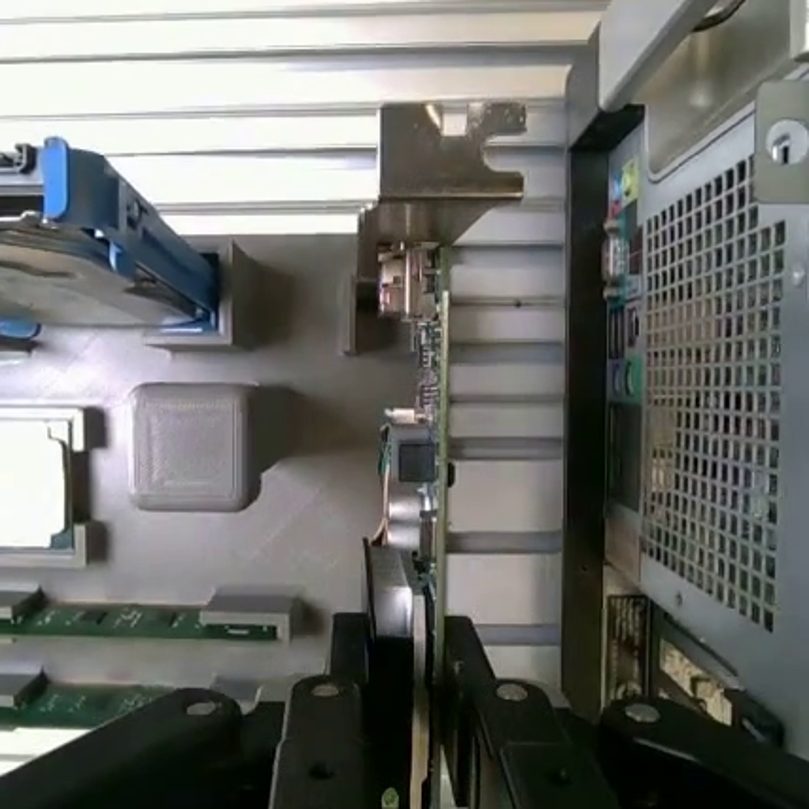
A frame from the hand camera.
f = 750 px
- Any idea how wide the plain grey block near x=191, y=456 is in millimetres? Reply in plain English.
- Around 27 millimeters, I'd say.
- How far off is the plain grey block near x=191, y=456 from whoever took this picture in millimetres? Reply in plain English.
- 166 millimeters from the camera.
